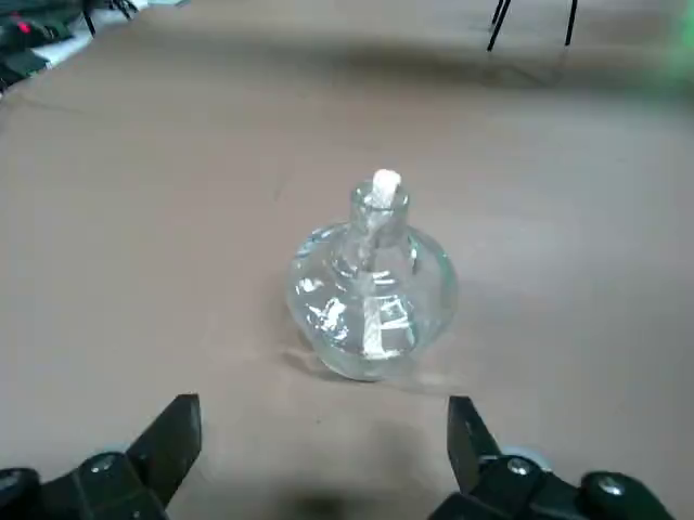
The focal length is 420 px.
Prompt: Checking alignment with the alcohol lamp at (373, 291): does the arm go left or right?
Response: Looks like right.

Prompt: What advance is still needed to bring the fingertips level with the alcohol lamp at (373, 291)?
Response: Close to 1.4in.

